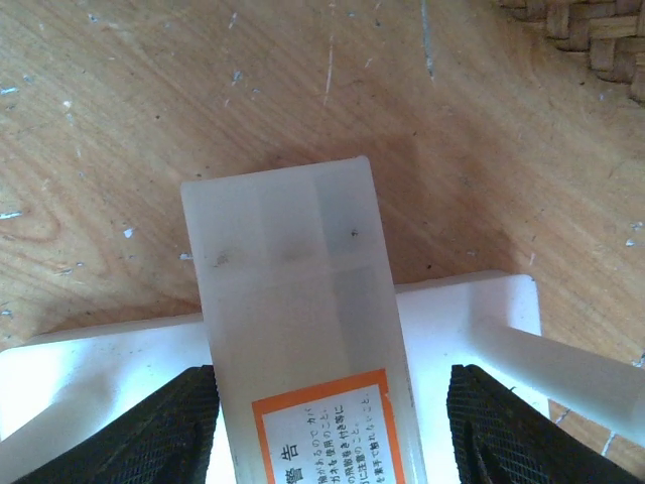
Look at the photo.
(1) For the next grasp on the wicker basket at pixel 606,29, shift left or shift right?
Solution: right
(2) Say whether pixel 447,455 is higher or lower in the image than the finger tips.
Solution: lower
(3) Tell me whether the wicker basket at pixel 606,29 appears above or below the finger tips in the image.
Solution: above
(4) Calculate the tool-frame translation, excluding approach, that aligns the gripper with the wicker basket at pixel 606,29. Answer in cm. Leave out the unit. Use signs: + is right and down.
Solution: 8.6, -8.0
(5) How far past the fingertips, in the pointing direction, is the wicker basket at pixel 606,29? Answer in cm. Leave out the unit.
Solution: 7.0
